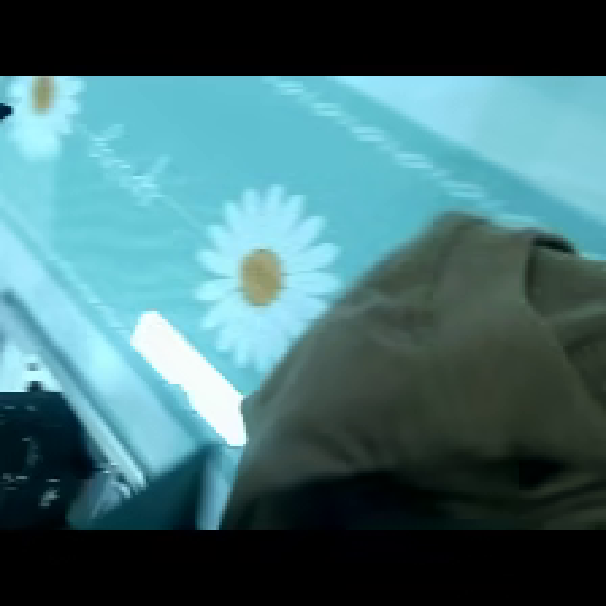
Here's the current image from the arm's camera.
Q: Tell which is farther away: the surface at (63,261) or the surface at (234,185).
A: The surface at (63,261)
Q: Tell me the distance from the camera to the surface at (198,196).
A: Around 42.1 centimetres
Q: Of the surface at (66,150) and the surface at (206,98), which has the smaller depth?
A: The surface at (206,98)
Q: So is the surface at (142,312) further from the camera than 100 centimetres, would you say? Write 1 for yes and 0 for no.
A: 0
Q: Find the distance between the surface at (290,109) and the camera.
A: Around 37.9 centimetres
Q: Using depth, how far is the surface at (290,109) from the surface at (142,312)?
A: Around 17.9 centimetres
